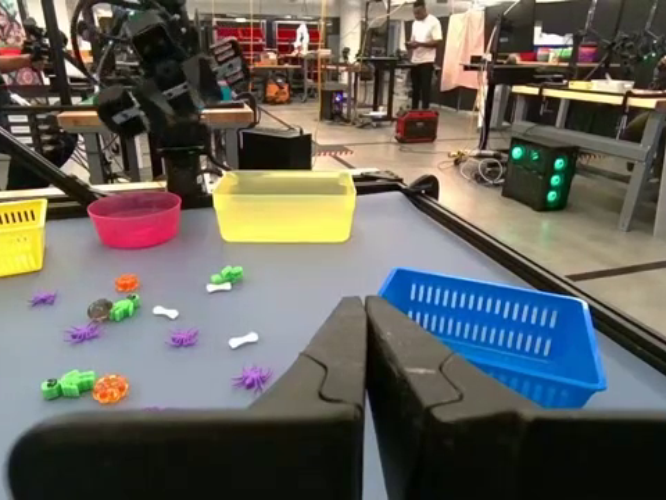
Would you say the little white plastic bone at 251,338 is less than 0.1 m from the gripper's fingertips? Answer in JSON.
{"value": false}
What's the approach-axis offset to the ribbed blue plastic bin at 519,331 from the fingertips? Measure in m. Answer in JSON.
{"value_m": 0.223}
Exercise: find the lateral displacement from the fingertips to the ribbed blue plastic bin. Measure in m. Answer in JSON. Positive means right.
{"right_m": 0.152}
